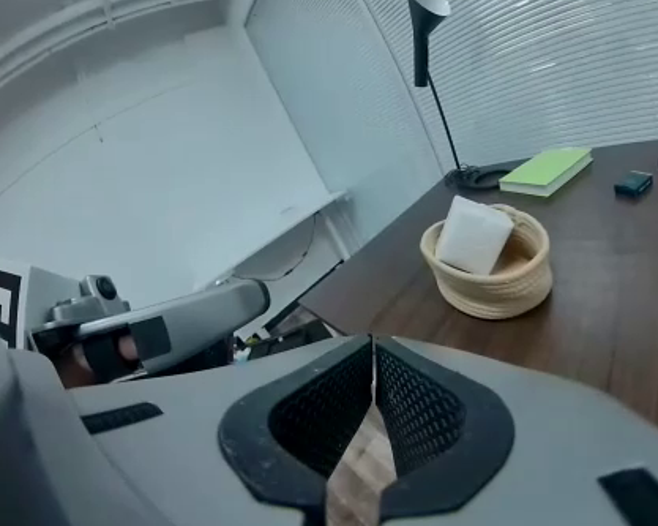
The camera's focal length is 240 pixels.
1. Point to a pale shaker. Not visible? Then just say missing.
missing
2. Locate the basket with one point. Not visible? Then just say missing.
(491,278)
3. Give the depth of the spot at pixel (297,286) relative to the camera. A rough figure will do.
In camera coordinates, the spot at pixel (297,286) has a depth of 195 cm.
